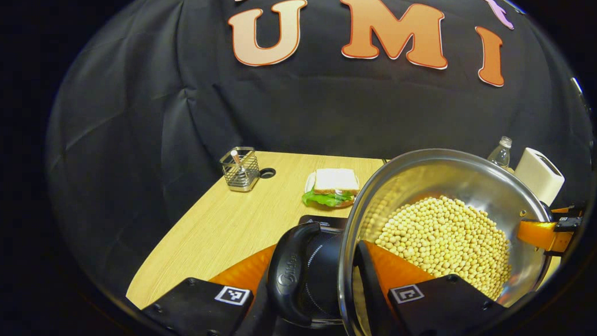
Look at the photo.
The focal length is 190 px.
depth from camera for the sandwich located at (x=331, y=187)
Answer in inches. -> 15.4 in.
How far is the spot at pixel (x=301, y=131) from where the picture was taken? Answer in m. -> 0.626 m.
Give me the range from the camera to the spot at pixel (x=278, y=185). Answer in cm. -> 48.3 cm.
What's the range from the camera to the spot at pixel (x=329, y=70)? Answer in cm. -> 45.9 cm.
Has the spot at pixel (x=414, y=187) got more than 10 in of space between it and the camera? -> No.
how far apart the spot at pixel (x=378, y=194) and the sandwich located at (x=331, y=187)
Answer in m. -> 0.235 m.
